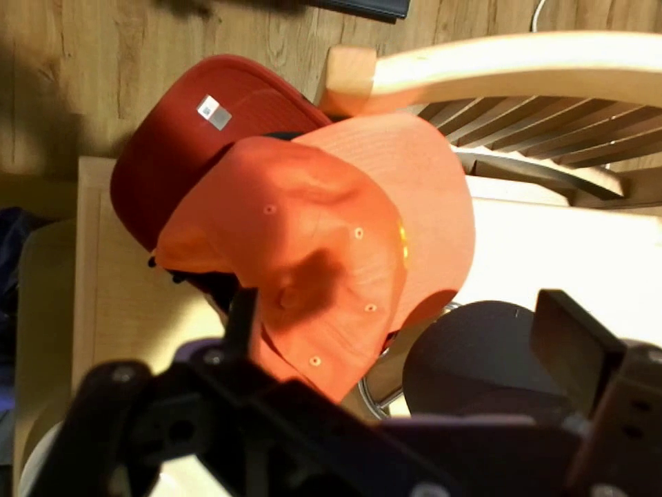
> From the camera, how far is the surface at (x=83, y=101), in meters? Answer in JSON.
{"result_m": 1.146}
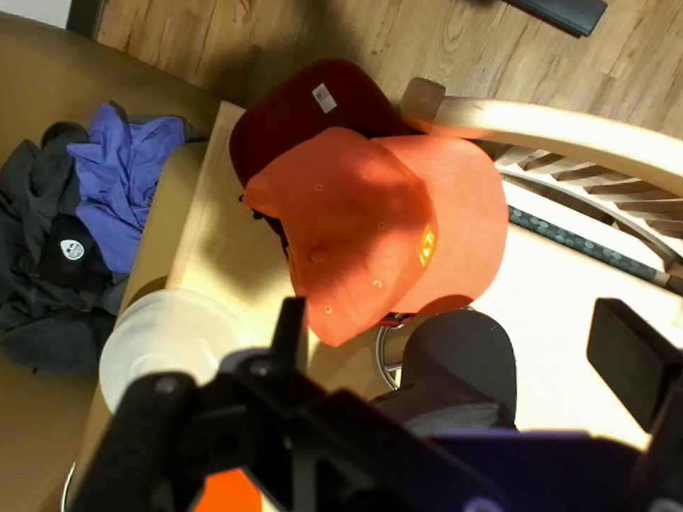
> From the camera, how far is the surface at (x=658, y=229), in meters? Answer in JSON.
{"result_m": 0.686}
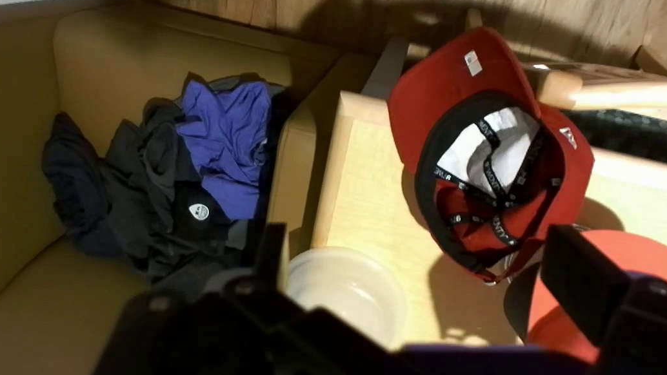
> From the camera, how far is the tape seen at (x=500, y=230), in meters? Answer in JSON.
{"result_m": 0.517}
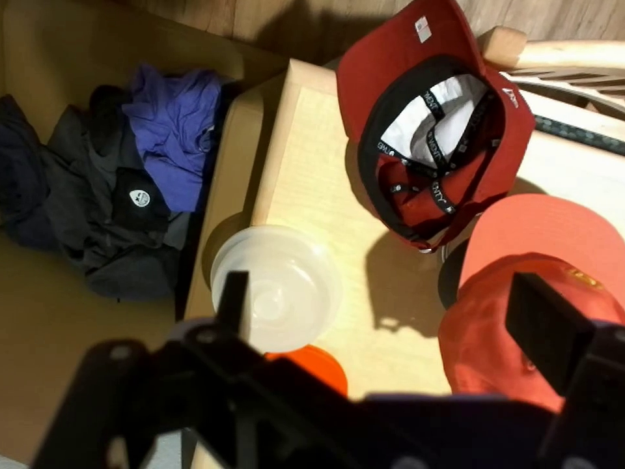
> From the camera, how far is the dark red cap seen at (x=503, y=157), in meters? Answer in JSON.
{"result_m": 0.481}
